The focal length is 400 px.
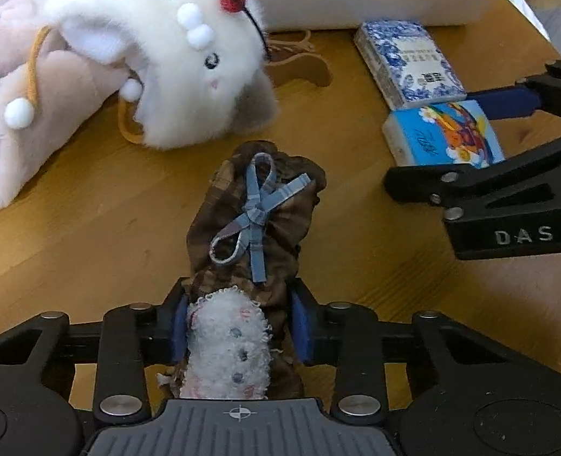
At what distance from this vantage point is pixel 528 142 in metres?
0.25

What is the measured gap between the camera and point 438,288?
0.639 ft

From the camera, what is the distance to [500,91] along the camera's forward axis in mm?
202

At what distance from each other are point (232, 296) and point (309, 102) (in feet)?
0.43

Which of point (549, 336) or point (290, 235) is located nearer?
point (290, 235)

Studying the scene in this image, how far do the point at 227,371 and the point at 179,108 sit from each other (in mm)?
97

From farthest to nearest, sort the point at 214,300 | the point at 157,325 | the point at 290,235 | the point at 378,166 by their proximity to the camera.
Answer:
the point at 378,166 > the point at 290,235 > the point at 214,300 > the point at 157,325

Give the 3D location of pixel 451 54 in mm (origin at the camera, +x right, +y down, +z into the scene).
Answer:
(128, -123, 258)

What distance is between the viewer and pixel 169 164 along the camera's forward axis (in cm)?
18.8

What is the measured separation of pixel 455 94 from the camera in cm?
21.4

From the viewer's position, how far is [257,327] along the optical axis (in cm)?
12.4

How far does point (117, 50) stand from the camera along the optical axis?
0.452ft

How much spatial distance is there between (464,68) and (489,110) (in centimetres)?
6.3

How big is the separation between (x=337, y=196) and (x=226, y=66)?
0.09 metres

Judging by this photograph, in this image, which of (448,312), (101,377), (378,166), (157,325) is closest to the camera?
(101,377)

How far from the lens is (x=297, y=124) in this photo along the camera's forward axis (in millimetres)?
209

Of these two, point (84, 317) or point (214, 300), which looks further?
point (84, 317)

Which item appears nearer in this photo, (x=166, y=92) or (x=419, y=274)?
(x=166, y=92)

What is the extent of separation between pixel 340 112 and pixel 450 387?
0.18 metres

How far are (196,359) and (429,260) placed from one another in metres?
0.13

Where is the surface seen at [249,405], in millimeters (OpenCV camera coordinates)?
(-5, 31, 65)

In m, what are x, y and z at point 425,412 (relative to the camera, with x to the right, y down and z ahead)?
(0.025, 0.032, 0.061)

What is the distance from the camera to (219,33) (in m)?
0.14
